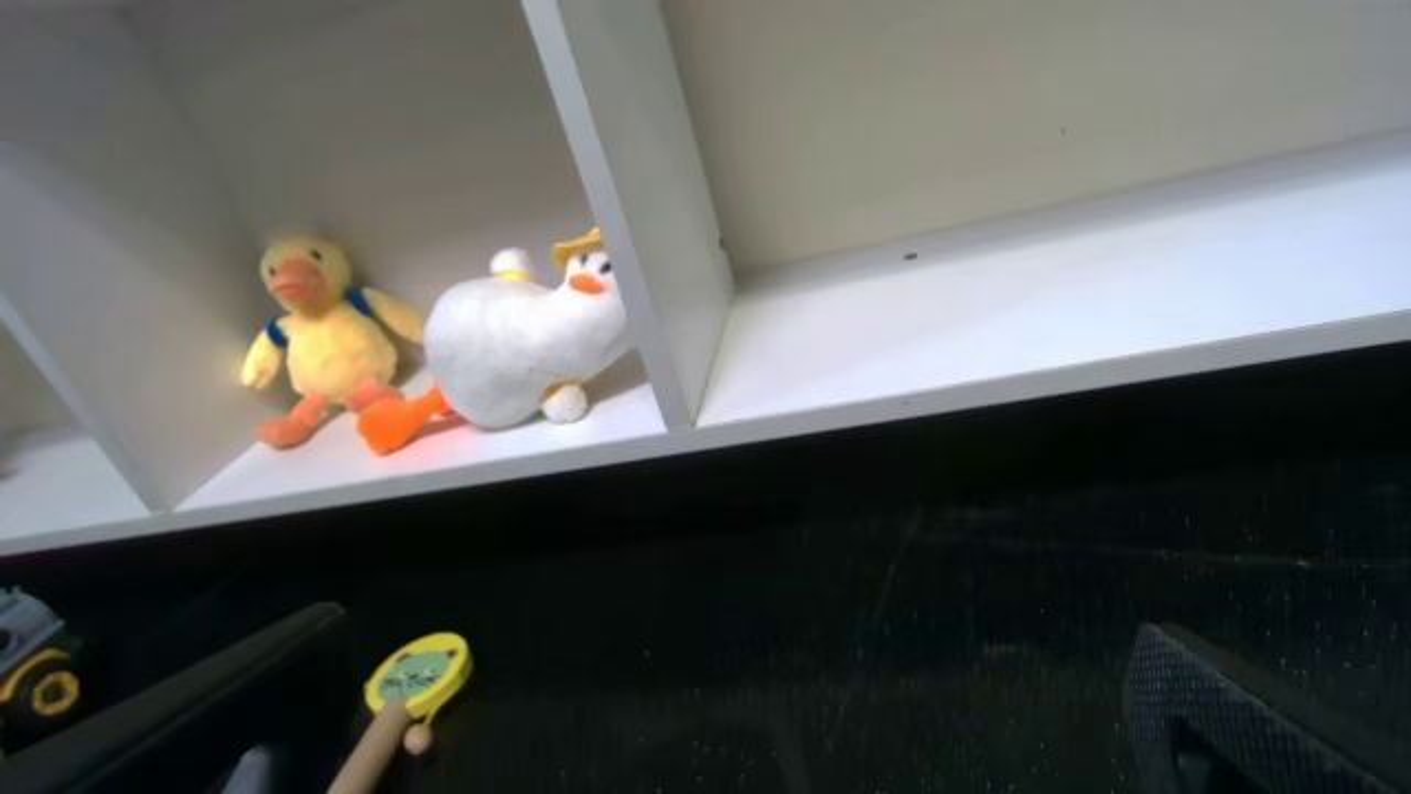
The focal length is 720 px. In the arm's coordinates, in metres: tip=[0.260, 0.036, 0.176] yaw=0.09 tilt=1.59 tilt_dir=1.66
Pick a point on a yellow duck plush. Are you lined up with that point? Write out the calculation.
Yellow duck plush: pixel (331, 334)
Where the gripper would land, going straight down: below the image
Gap right in the image: about -0.255 m
Gap up in the image: about 0.341 m
Image right, in the arm's axes = (cos(yaw), sin(yaw)) = (cos(0.09), sin(0.09)) = (0.996, 0.090)
Image up, in the arm's axes = (-sin(yaw), cos(yaw)) = (-0.090, 0.996)
Move = gap right * image right + gap up * image up = -0.255 * (0.996, 0.090) + 0.341 * (-0.090, 0.996) = (-0.285, 0.317) m
Goal = tip + move = (0.260, 0.036) + (-0.285, 0.317) = (-0.025, 0.353) m
Length of the move = sqrt((-0.285)^2 + 0.317^2) = 0.426 m
Lined up (within 0.02 m)? 0.426 >= 0.02, so no
